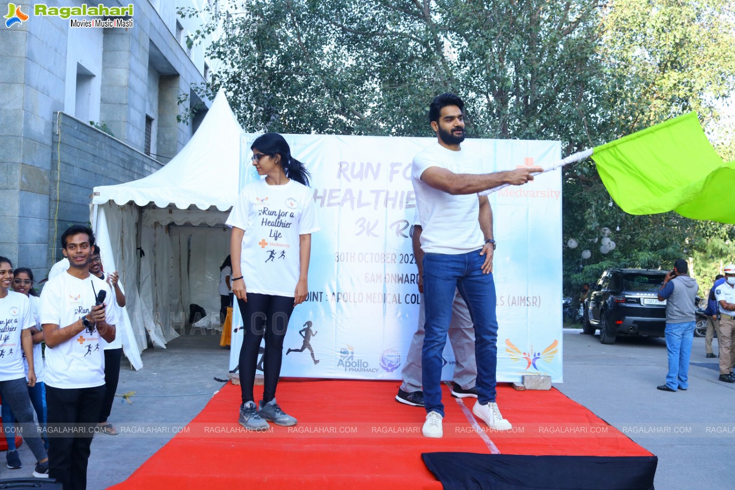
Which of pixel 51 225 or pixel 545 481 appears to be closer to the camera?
pixel 545 481

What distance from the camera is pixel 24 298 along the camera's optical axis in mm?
3980

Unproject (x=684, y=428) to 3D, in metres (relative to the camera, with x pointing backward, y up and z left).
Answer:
(-5.63, -1.81, -3.12)

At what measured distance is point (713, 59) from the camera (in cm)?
1309

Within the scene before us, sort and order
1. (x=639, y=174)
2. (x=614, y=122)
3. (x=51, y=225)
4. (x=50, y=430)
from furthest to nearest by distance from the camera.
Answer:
(x=614, y=122), (x=51, y=225), (x=639, y=174), (x=50, y=430)

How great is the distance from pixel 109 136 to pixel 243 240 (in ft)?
28.2

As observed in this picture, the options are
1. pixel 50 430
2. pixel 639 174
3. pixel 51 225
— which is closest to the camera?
pixel 50 430

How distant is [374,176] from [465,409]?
2146mm

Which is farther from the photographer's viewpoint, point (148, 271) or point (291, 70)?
point (291, 70)

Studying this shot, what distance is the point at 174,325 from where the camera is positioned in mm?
12219

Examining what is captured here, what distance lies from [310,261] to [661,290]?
533 centimetres

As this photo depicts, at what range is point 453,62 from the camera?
43.9 ft

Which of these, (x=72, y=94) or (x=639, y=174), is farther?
(x=72, y=94)

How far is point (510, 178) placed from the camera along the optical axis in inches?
127

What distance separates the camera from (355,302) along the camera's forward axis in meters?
4.98

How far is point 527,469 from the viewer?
302cm

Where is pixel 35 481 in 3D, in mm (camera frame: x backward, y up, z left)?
(-2268, -940, 1314)

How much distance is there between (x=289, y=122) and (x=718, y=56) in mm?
10038

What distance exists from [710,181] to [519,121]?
31.5 feet

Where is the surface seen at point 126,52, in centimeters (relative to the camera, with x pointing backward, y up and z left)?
(-1230, 415, 519)

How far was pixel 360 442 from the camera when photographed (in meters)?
3.34

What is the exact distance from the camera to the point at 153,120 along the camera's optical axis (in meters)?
15.8

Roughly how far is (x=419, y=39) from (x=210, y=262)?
7112 millimetres
